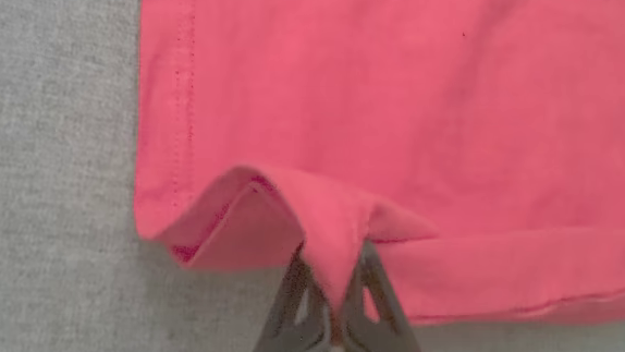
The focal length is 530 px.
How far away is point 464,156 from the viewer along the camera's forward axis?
0.220 m

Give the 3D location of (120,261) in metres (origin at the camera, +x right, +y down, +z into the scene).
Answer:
(-0.056, 0.025, 0.158)

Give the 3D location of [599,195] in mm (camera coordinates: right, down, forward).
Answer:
(137, 9, 248)

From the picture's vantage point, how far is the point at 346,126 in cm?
19.9

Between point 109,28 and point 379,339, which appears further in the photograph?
point 109,28

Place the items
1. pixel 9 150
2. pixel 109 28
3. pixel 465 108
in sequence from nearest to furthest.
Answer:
1. pixel 9 150
2. pixel 109 28
3. pixel 465 108

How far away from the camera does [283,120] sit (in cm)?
18.8

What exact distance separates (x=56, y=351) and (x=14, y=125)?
65 millimetres

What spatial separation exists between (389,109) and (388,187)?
3.2 cm

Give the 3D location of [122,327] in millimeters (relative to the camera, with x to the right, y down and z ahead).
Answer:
(-55, 44, 154)

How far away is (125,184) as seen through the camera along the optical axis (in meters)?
0.164

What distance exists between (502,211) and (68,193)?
0.164 meters

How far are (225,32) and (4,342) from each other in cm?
11.8

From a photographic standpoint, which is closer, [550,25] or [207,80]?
[207,80]

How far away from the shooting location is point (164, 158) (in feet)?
0.543

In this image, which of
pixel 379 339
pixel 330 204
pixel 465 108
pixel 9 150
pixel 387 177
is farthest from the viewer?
pixel 465 108

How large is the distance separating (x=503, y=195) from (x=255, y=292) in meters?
0.116

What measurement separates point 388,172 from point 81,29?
11.4 centimetres

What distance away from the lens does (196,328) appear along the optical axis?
6.39 inches

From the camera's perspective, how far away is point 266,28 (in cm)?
19.6

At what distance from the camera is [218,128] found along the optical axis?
17.7 cm

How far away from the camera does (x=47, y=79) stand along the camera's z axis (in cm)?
16.2

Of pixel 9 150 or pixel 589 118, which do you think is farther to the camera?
pixel 589 118
